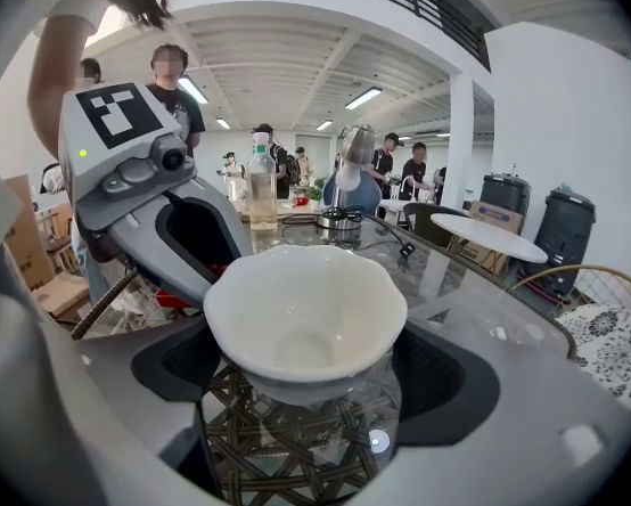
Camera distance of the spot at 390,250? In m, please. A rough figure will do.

0.36m.

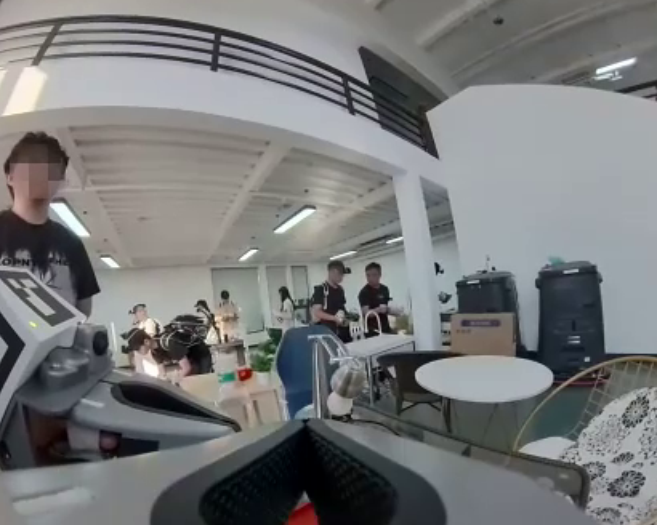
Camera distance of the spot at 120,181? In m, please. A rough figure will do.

2.22m.

